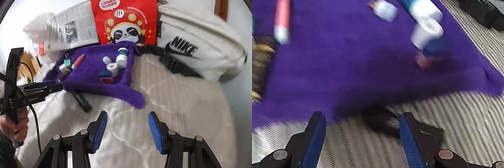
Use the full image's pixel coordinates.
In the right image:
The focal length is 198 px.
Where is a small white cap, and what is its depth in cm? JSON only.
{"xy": [384, 9], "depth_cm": 24.7}
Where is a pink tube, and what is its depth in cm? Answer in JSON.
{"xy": [282, 19], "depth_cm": 21.3}
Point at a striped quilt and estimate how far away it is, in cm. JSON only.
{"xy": [477, 132], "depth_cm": 18.5}
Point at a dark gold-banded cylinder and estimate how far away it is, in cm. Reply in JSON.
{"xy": [255, 70], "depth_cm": 17.4}
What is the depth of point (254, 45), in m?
0.190
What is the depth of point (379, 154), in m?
0.161
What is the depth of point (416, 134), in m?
0.091
